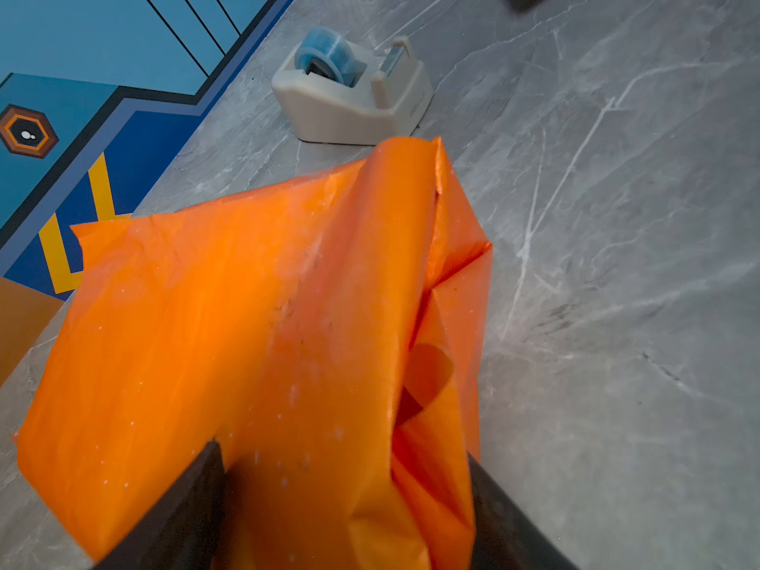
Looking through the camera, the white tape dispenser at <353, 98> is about 8.8 inches away.
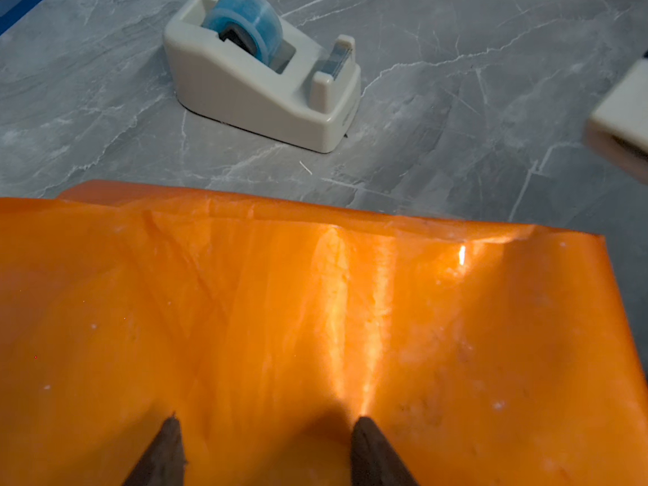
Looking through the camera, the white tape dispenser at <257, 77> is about 8.4 inches away.
